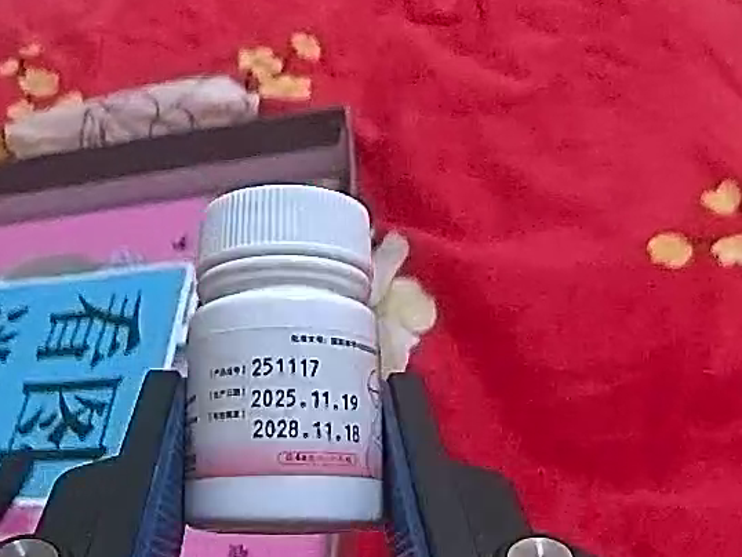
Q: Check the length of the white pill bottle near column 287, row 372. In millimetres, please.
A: 46
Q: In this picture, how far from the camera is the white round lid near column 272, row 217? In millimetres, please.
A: 116
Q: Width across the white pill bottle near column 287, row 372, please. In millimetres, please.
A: 26
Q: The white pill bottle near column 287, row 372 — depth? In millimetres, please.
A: 107
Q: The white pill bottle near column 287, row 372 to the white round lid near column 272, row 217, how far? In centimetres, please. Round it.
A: 2
